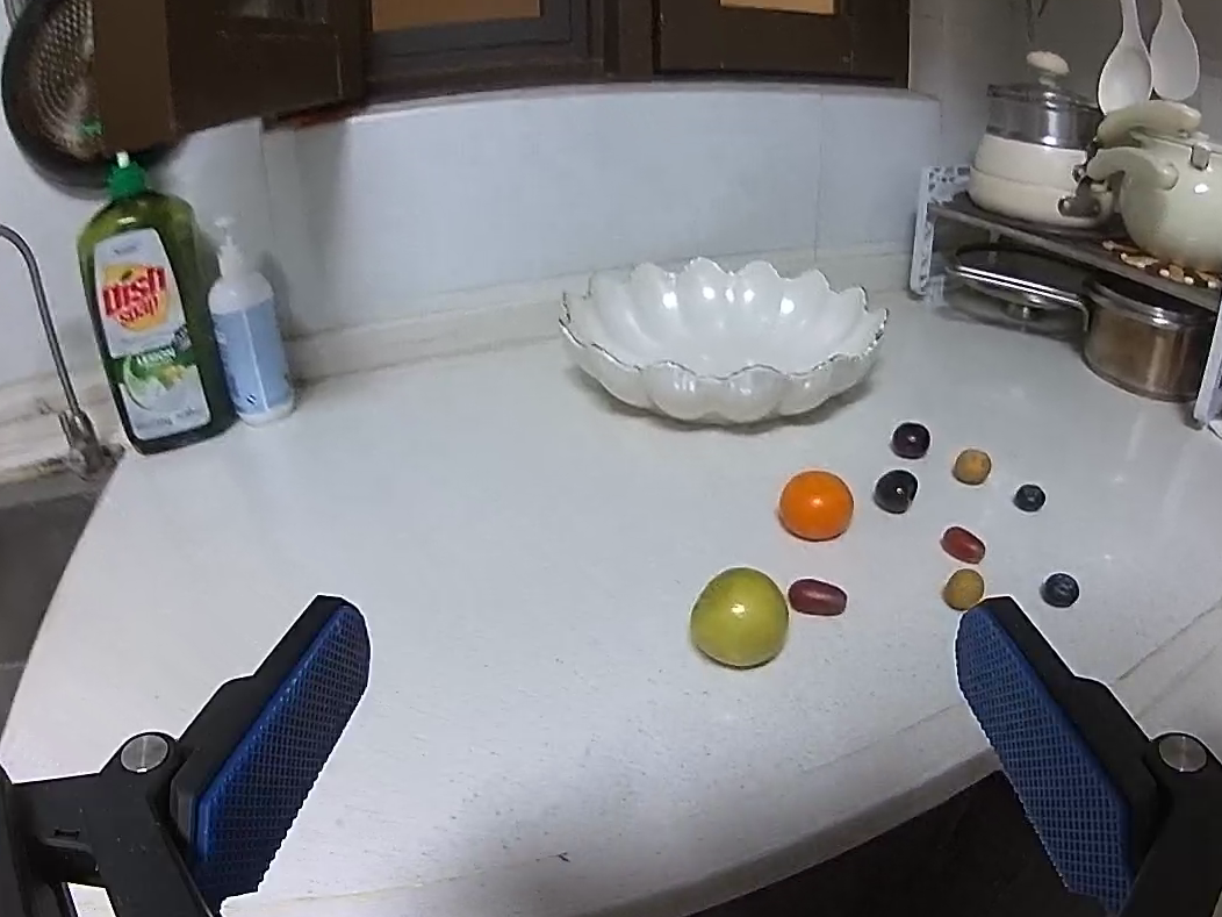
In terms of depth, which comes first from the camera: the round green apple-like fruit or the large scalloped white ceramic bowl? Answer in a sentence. For the round green apple-like fruit versus the large scalloped white ceramic bowl, closer to the camera is the round green apple-like fruit.
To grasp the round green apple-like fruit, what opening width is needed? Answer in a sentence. The round green apple-like fruit has a width of 4.7 cm.
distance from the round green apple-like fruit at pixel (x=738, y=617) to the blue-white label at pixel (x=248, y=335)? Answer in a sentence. The distance of the round green apple-like fruit at pixel (x=738, y=617) from the blue-white label at pixel (x=248, y=335) is about 47.0 cm.
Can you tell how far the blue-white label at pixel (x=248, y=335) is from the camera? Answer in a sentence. In camera coordinates, the blue-white label at pixel (x=248, y=335) has a depth of 53.6 cm.
